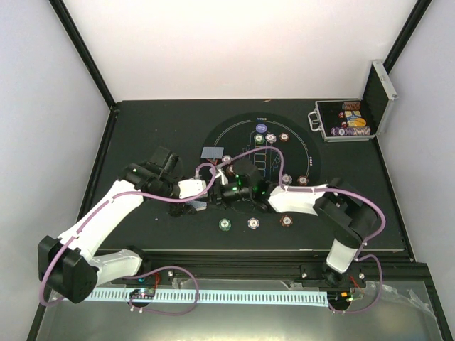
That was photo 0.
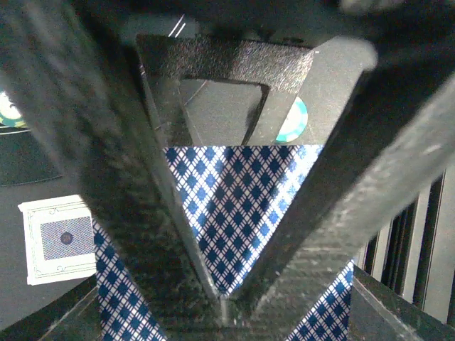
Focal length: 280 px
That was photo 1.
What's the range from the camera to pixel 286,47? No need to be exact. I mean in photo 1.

Its depth is about 10 centimetres.

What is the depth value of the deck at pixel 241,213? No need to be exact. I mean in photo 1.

Its depth is about 7 centimetres.

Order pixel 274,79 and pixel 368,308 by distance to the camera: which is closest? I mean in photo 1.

Pixel 368,308 is the nearer one.

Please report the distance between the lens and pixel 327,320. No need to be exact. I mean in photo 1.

Depth: 7 centimetres.

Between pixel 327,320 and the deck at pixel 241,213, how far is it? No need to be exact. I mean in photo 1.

~4 centimetres

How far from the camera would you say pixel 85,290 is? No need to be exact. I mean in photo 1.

6 centimetres from the camera.

